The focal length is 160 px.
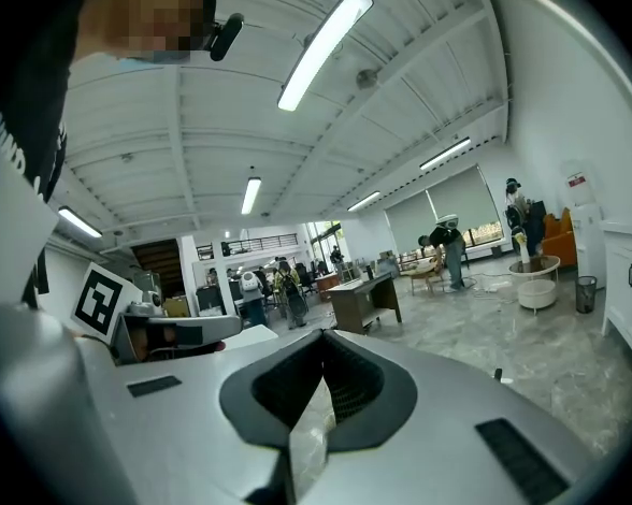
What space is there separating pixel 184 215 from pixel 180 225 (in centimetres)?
85.5

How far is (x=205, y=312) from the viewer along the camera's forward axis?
9.547ft

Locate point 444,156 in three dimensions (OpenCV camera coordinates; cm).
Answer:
(251.5, -192.1, 238.3)

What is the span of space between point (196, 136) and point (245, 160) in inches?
32.34

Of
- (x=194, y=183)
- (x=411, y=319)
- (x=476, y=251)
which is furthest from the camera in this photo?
(x=476, y=251)

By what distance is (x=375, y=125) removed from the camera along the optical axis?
200.3cm

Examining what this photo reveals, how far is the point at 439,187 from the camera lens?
3.567m

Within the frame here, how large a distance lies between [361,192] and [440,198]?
7.261 feet

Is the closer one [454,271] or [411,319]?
[411,319]

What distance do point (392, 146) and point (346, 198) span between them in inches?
78.41

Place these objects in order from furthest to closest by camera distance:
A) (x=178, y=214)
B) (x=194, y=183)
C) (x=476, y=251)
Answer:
(x=476, y=251), (x=178, y=214), (x=194, y=183)

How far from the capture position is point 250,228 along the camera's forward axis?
13.085 feet

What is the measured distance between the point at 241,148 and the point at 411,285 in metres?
4.477

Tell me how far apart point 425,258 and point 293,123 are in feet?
15.275

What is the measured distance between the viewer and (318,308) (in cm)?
403.5

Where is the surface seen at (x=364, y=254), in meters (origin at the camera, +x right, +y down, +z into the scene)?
(1.547, 0.051, 4.994)

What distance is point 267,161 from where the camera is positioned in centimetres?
236.7

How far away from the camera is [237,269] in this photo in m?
4.563

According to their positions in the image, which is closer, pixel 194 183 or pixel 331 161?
pixel 194 183

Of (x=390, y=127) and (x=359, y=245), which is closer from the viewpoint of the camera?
(x=390, y=127)

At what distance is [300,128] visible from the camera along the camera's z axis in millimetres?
1870

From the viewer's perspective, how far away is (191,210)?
2.654 m

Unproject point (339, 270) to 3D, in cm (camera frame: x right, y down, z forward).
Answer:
(71.4, 55.2, 497.5)
